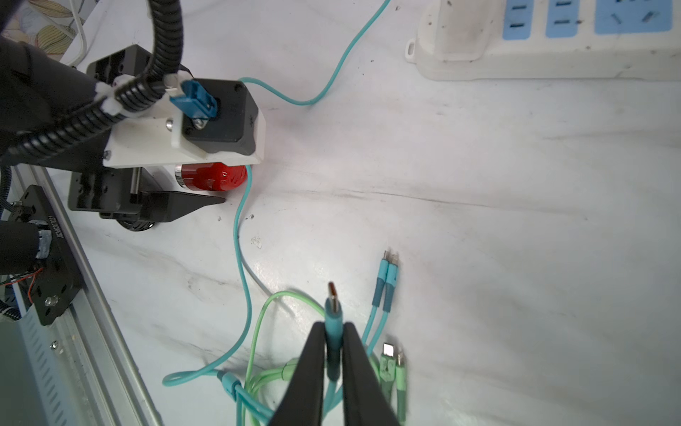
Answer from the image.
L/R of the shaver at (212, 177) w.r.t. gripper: left
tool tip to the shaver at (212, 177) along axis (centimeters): 13.5
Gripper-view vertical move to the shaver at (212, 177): up
